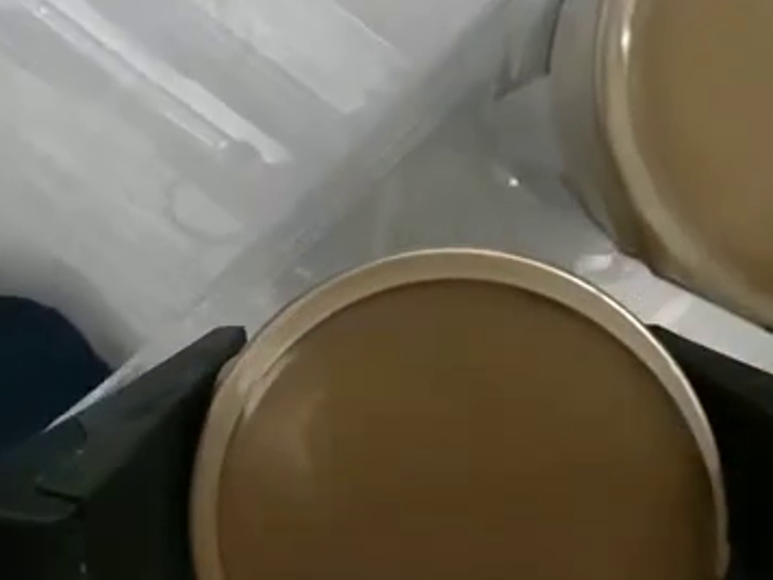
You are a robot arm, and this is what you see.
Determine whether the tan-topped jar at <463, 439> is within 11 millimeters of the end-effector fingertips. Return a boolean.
False
